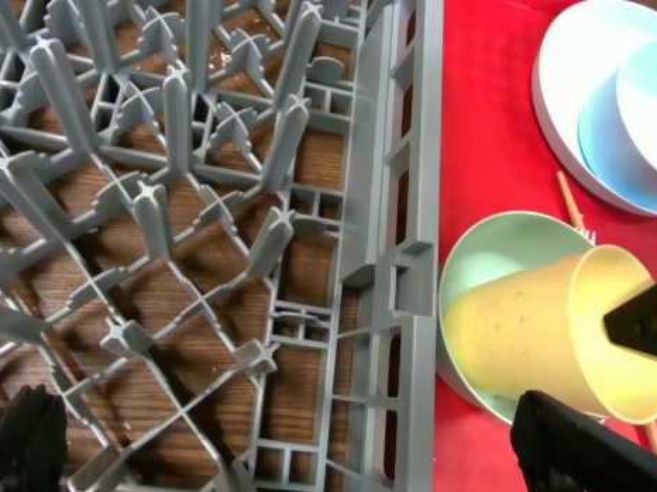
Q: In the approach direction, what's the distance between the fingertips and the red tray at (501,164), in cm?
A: 24.8 cm ahead.
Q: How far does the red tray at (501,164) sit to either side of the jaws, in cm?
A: That's 15.0 cm right.
